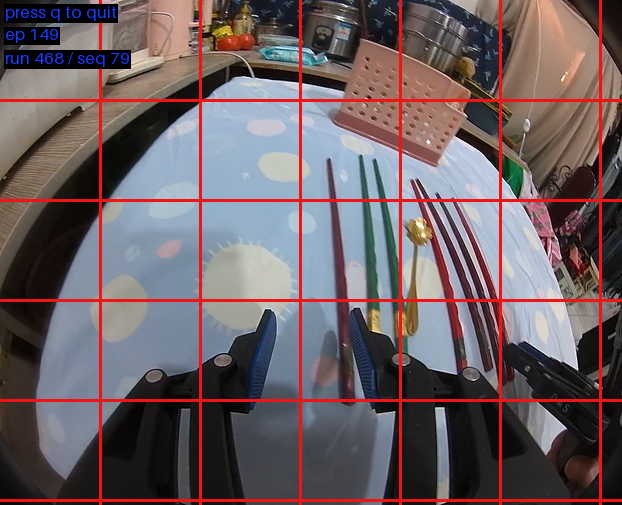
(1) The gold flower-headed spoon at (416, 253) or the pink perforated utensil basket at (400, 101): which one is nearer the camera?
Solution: gold flower-headed spoon
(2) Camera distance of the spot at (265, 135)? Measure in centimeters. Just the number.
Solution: 26.3
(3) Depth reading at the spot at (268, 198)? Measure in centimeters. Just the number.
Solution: 20.3
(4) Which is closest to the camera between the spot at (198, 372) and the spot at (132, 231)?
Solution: spot at (198, 372)
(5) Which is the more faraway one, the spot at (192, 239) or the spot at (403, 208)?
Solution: spot at (403, 208)
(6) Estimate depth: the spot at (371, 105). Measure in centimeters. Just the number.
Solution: 29.0
